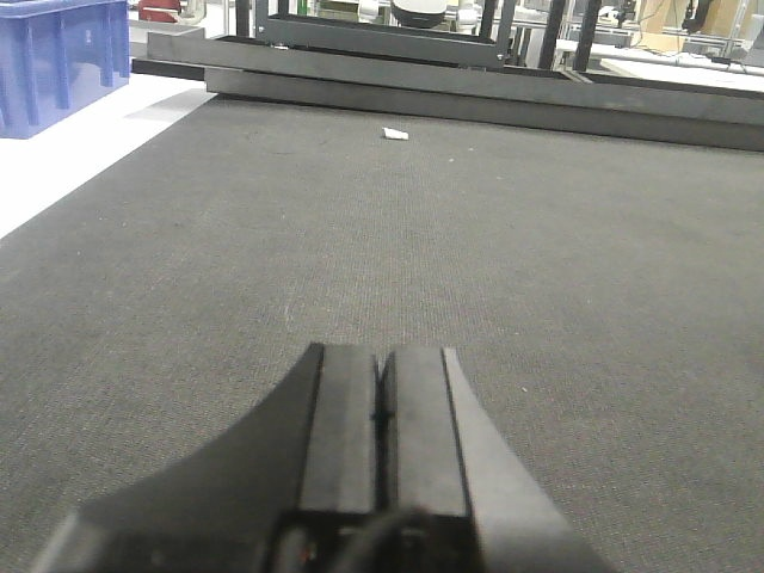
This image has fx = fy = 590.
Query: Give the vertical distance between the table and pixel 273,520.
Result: Approximately 151 millimetres.
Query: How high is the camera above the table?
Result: Approximately 205 millimetres.
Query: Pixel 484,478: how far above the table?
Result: Approximately 145 millimetres.
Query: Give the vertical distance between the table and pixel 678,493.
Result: Approximately 0 millimetres.
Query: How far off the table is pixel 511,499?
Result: Approximately 146 millimetres.
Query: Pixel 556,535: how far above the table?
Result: Approximately 147 millimetres.
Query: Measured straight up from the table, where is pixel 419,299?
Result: Approximately 0 millimetres.
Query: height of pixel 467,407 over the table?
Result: Approximately 142 millimetres.
